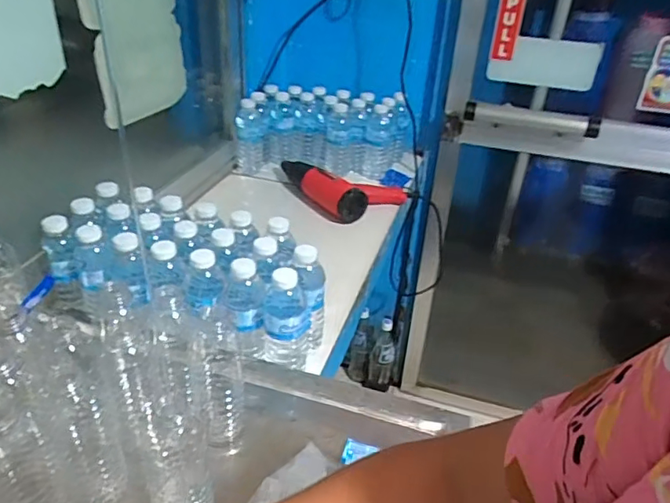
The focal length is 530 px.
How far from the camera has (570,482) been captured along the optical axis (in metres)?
0.297

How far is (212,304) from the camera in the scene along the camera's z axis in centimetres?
69.8

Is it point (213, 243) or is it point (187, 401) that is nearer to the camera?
point (187, 401)

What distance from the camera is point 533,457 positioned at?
31.8 cm

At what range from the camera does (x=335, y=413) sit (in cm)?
65.3

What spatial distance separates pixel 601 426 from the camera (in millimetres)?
286

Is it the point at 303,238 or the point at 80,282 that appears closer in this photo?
the point at 80,282

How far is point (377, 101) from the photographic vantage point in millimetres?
1220

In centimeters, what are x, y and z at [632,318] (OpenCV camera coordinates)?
(108.8, 24.4, 195.8)

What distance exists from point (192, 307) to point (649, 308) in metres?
1.813

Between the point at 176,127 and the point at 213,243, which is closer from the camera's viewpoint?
the point at 213,243

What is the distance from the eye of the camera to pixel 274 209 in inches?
48.69

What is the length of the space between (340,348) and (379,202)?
0.385 meters

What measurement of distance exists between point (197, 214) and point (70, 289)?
8.20 inches

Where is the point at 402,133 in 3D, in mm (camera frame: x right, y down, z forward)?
(168, -294, 1328)

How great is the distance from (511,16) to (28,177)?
1.026 metres

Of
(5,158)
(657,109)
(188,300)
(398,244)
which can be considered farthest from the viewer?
(398,244)

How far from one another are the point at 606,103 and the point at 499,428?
5.773 feet

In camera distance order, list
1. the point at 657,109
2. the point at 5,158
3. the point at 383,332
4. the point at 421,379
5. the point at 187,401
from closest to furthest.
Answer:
the point at 187,401 → the point at 5,158 → the point at 657,109 → the point at 383,332 → the point at 421,379

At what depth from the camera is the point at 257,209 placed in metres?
1.246

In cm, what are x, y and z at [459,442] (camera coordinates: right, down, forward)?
(9.1, 14.0, 39.0)

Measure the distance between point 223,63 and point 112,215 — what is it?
62.6 cm

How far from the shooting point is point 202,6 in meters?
1.185
